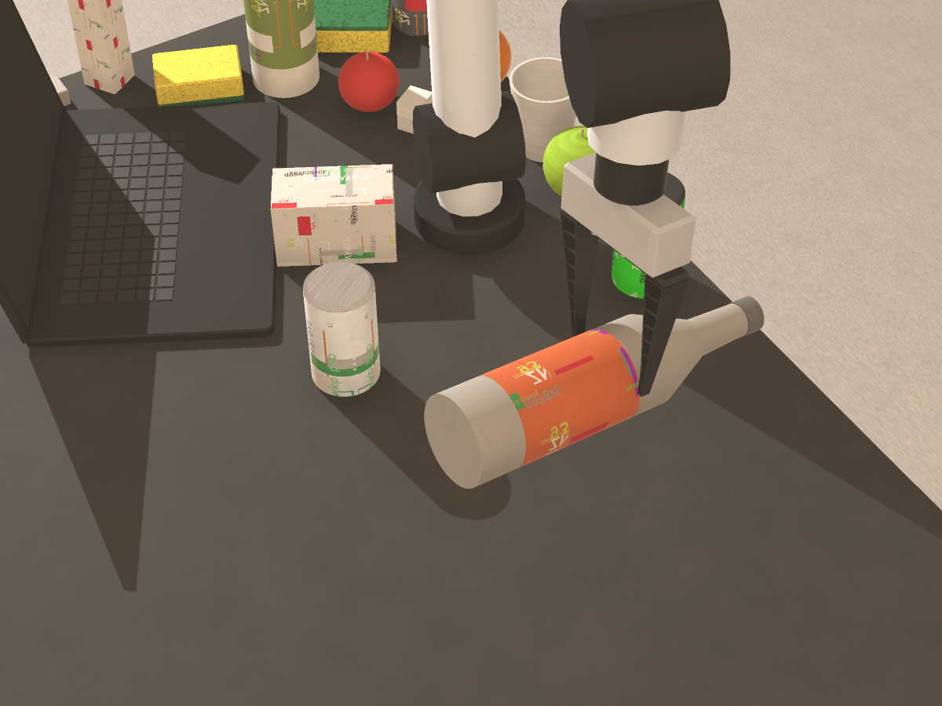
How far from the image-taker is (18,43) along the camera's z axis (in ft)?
6.335

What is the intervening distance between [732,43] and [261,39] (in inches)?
60.91

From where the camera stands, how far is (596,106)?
49.06 inches

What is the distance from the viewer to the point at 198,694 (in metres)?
1.530

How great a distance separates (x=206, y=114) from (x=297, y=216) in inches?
10.55

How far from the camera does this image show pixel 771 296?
2.925m

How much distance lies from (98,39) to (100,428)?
1.693 feet

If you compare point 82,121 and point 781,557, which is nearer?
point 781,557

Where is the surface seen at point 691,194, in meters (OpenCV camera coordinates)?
(0.370, -0.266, 3.096)

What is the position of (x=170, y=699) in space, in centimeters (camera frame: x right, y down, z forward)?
(-24.8, 28.6, 152.7)

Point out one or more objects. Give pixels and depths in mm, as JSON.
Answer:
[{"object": "sponge", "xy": [198, 76], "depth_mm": 2051}, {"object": "can", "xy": [342, 329], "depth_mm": 1689}]

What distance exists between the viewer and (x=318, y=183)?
185.5 centimetres

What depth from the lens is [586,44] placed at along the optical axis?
4.063 feet

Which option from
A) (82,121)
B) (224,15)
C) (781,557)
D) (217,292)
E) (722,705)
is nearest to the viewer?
(722,705)

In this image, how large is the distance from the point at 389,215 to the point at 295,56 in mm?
298

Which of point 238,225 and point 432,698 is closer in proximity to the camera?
point 432,698

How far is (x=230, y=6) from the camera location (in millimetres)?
3476

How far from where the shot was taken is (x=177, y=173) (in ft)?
6.459
